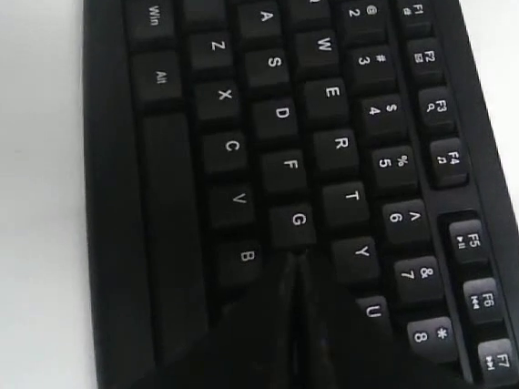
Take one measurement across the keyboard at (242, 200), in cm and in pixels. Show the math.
Physical span ≈ 14.6 cm
Edge pixels: (86, 200), (509, 200)
Span in the image = 509 - 86 = 423 px
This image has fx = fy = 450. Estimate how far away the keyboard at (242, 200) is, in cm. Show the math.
Depth = focal length × physical span / span in the image = 450 × 14.6 / 423 = 15.5 cm
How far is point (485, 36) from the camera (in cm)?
18.8
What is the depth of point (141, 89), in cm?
15.8
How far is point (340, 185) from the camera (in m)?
0.153
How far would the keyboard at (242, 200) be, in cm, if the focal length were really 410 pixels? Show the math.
Depth = focal length × physical span / span in the image = 410 × 14.6 / 423 = 14.2 cm
